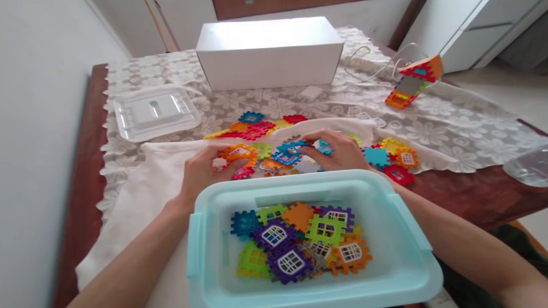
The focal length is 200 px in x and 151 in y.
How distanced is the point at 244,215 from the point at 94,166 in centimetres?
36.6

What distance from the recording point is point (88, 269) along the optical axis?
0.270m

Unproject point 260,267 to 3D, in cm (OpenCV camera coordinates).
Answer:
(-1.9, 21.6, 26.5)

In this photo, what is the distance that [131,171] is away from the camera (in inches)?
15.31

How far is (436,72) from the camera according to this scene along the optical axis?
0.445 metres

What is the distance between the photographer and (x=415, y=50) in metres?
1.960

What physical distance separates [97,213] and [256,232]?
305 mm

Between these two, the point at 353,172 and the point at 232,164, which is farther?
the point at 232,164

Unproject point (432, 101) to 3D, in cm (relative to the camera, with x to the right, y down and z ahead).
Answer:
(41.8, -17.9, 55.7)

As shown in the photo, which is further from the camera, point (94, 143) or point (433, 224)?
point (94, 143)

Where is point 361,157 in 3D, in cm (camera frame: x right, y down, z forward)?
(13.7, 0.9, 31.6)

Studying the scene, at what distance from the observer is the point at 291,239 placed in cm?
27.8

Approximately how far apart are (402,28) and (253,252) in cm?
296.1

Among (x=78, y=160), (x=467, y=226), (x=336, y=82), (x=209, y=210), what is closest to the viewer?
(x=209, y=210)

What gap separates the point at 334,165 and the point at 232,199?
0.172m

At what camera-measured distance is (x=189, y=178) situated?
30.2cm

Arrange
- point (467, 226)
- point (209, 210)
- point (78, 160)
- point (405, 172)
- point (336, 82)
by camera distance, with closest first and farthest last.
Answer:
point (209, 210), point (467, 226), point (405, 172), point (78, 160), point (336, 82)

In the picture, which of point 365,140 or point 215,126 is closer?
point 365,140

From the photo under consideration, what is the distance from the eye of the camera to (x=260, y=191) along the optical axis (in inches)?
11.07

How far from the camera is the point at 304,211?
12.26 inches

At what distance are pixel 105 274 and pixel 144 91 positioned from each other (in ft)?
1.944

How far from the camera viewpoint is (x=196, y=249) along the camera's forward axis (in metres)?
0.186

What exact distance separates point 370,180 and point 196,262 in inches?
9.14
